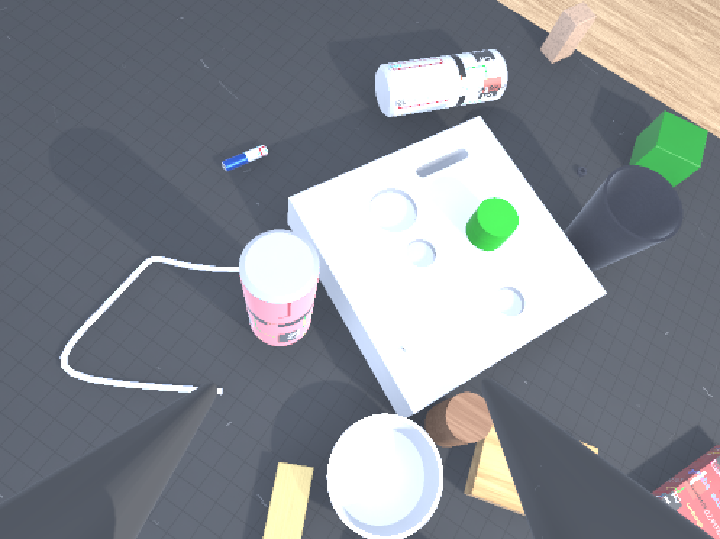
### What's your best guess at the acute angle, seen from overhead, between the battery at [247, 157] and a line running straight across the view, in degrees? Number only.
32

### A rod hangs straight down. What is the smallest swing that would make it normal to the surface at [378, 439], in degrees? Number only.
0

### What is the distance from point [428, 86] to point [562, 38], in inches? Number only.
7.6

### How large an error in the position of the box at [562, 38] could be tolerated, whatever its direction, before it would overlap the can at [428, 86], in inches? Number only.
3.6

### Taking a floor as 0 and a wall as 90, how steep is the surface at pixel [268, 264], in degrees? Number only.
0

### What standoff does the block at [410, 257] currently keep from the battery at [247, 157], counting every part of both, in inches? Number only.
2.9

